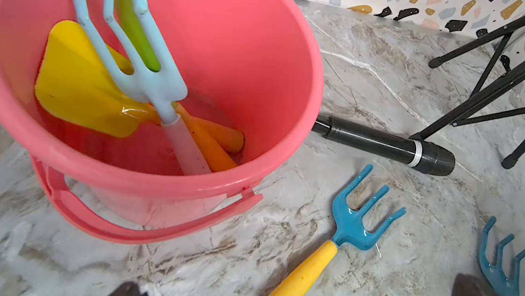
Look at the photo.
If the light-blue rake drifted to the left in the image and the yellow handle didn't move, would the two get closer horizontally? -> No.
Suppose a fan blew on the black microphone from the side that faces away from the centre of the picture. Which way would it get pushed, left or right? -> Left.
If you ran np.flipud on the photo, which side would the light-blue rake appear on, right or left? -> Left.
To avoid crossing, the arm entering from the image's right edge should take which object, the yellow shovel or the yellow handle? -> The yellow handle.
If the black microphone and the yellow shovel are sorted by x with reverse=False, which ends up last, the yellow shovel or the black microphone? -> The black microphone.
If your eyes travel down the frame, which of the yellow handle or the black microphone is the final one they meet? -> The yellow handle.
